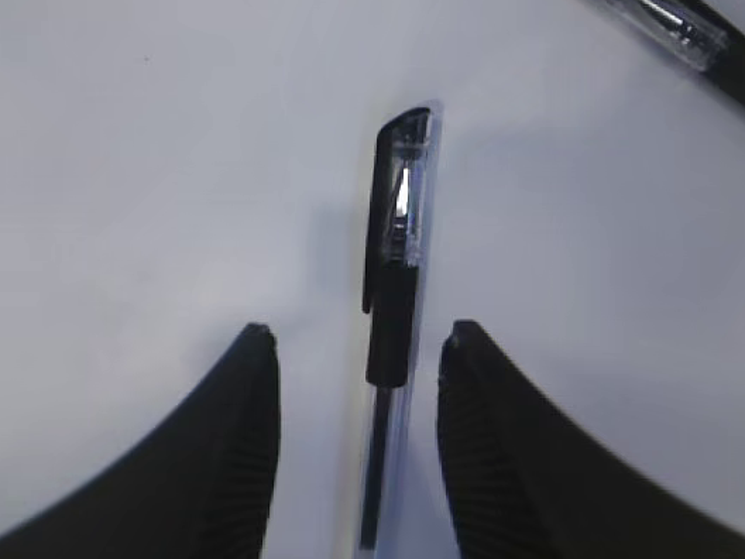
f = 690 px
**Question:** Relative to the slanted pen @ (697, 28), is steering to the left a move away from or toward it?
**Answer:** away from

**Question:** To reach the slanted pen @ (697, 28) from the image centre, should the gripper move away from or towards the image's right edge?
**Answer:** towards

